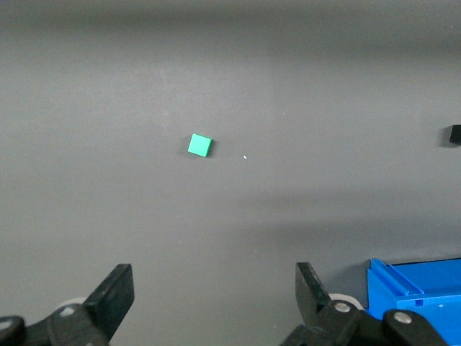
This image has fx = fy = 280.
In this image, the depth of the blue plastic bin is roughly 484 millimeters.
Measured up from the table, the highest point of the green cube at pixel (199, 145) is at 31 millimeters.
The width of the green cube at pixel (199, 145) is 36 millimeters.
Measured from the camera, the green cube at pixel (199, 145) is 534 millimeters away.
